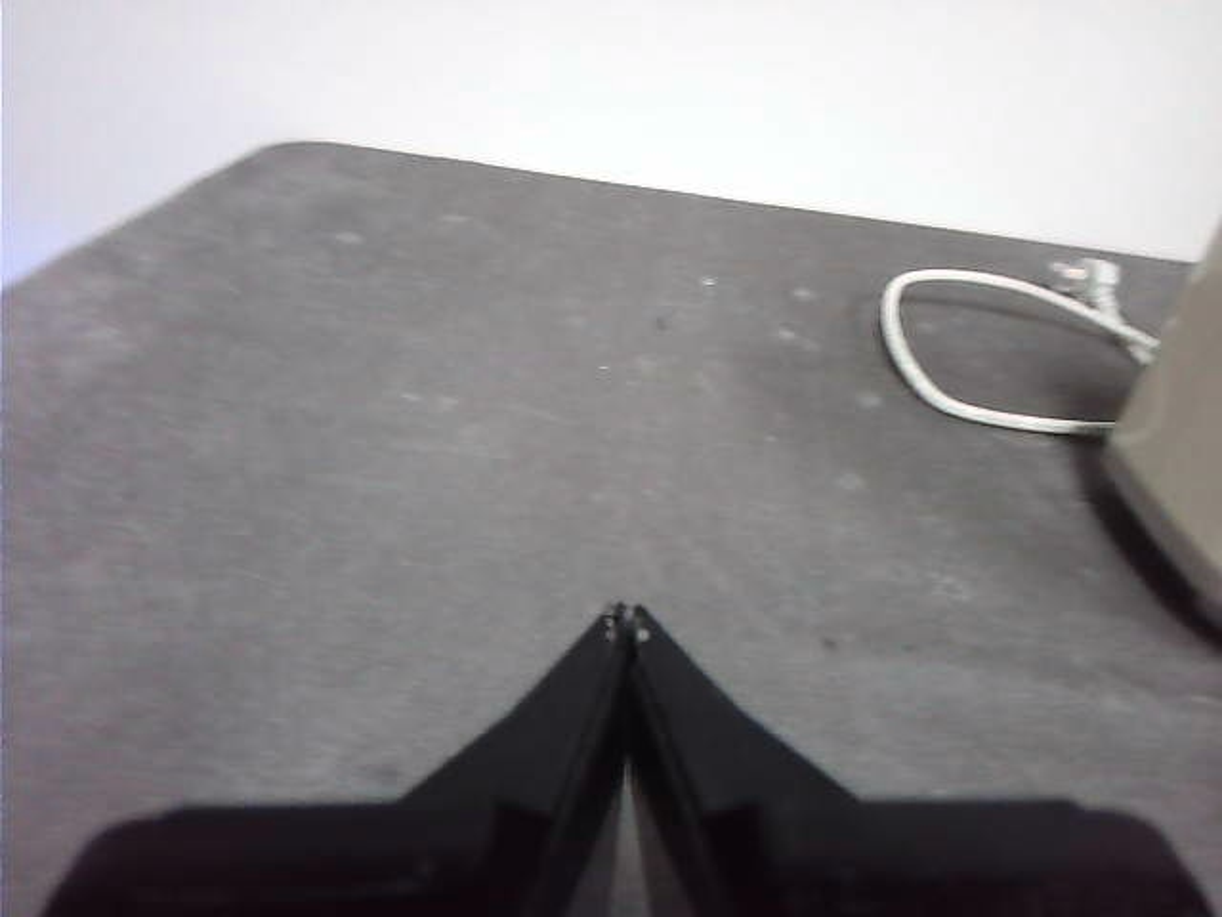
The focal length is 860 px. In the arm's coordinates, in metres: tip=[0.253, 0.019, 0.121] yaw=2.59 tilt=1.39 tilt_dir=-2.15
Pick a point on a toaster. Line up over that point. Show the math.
Toaster: at (1175, 461)
Where the gripper would land: below the image
Offset right in the image: about 0.230 m
Offset up in the image: about 0.198 m
Image right, in the arm's axes = (cos(yaw), sin(yaw)) = (cos(2.59), sin(2.59)) = (-0.852, 0.524)
Image up, in the arm's axes = (-sin(yaw), cos(yaw)) = (-0.524, -0.852)
Move = offset right * image right + offset up * image up = 0.230 * (-0.852, 0.524) + 0.198 * (-0.524, -0.852) = (-0.300, -0.048) m
Goal = tip + move = (0.253, 0.019) + (-0.300, -0.048) = (-0.047, -0.029) m
Length of the move = sqrt((-0.300)^2 + (-0.048)^2) = 0.304 m
Lined up before the move (within 0.02 m)? 0.304 >= 0.02, so no
